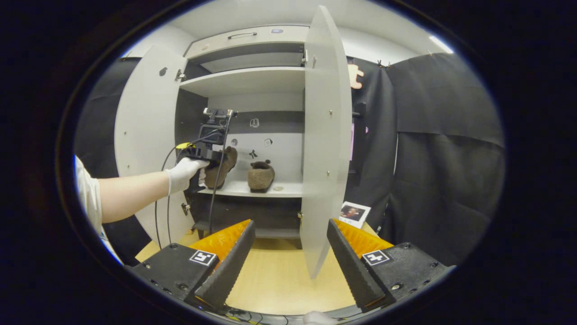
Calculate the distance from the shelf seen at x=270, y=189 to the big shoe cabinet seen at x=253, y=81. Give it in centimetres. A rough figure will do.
46 cm
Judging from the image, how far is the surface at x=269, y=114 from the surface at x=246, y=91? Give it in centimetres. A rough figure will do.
17 cm
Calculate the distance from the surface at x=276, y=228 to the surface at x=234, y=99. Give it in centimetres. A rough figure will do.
71 cm
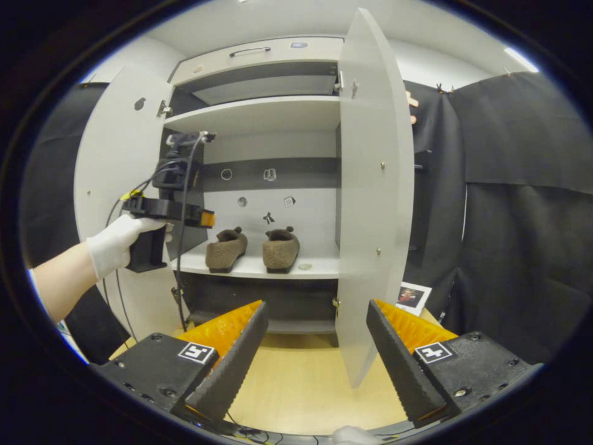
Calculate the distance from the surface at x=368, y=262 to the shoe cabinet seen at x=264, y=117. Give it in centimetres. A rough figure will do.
49 cm
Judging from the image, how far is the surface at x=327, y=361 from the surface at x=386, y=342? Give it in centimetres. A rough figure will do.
51 cm
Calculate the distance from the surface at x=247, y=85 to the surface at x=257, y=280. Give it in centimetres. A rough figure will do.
81 cm
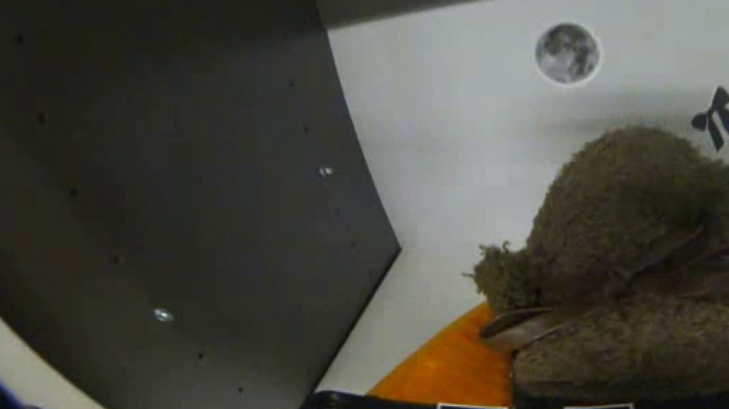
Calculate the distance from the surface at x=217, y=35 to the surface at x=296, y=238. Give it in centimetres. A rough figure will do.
13 cm
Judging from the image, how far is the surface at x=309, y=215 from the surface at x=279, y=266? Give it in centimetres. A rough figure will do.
4 cm
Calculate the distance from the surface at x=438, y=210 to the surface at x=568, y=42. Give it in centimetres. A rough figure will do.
17 cm
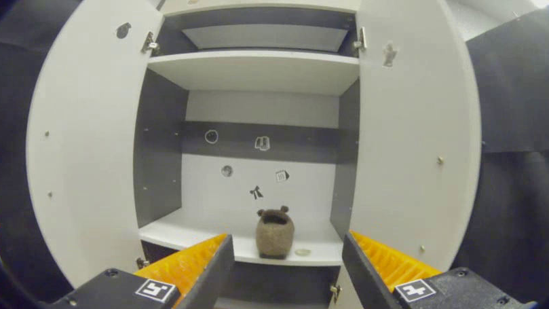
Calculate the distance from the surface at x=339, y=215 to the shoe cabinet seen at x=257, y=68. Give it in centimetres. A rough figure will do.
47 cm
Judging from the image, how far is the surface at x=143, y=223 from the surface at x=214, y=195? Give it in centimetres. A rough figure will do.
27 cm
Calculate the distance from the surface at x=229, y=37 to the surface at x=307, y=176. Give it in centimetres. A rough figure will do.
54 cm
